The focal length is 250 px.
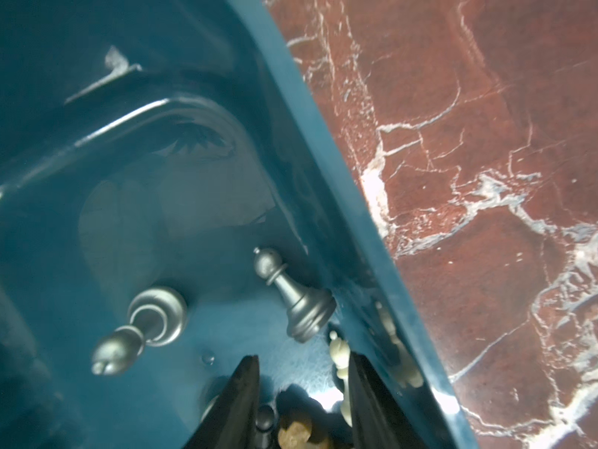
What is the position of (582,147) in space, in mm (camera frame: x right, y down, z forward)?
(148, -37, 127)

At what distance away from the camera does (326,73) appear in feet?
0.39

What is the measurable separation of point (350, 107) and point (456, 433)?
0.12 m

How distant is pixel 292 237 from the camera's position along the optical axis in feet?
0.39

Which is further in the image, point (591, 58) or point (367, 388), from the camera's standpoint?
point (591, 58)

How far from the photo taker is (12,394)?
0.358ft

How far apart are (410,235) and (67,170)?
159 mm

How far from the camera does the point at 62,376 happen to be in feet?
0.39

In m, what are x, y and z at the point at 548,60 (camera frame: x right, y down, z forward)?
(0.125, -0.077, 0.122)

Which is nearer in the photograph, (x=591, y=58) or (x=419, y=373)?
(x=419, y=373)

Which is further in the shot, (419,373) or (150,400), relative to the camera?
(150,400)

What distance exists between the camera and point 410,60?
0.390ft

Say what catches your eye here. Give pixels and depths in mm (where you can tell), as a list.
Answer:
- counter [527, 117]: 124 mm
- storage box [295, 156]

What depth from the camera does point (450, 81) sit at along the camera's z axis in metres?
0.12

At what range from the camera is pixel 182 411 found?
12.4cm

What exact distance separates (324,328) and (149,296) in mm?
81

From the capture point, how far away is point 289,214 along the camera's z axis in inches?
4.54

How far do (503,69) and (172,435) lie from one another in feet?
0.77
